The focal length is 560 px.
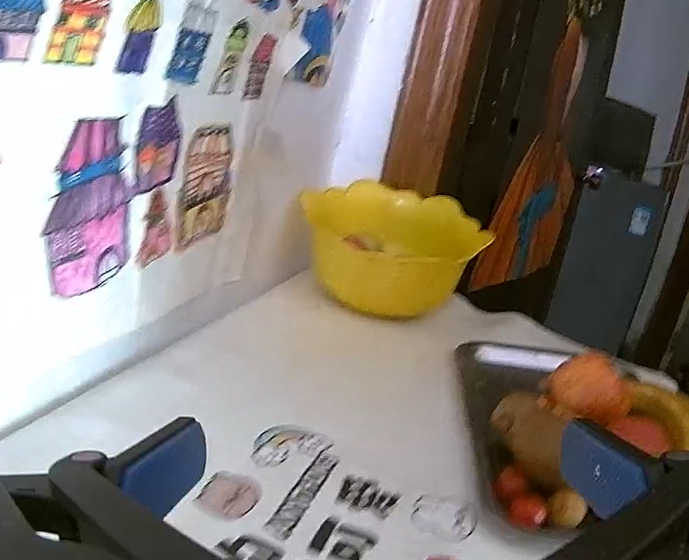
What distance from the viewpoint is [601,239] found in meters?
1.88

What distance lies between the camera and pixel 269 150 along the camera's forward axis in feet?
1.81

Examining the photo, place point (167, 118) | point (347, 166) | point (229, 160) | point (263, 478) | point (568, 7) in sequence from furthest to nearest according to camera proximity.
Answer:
point (568, 7) → point (347, 166) → point (229, 160) → point (167, 118) → point (263, 478)

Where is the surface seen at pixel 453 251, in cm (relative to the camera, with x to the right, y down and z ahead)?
(13.2, -3.4, 66.9)

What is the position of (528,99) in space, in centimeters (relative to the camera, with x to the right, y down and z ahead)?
(35.1, -35.1, 99.7)

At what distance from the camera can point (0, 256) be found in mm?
264

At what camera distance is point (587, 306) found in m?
1.95

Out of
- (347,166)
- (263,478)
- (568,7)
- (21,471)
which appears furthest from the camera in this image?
(568,7)

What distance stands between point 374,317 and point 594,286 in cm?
158.8

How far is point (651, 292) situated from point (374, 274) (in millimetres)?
2254

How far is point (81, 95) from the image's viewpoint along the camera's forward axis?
28.7 cm

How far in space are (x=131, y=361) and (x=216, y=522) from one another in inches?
7.32

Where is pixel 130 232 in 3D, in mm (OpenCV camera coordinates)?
(-149, -33, 367)

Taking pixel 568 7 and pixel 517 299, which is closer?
pixel 568 7

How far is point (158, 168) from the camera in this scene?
0.38m

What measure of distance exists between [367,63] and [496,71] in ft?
0.94

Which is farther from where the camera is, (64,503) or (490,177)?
(490,177)

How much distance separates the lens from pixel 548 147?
117.4 centimetres

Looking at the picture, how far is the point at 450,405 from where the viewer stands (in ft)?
1.52

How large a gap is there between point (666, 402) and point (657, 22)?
2.45 metres

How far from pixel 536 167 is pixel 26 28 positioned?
1099 mm

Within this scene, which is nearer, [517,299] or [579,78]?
[579,78]

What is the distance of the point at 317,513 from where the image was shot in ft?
1.00
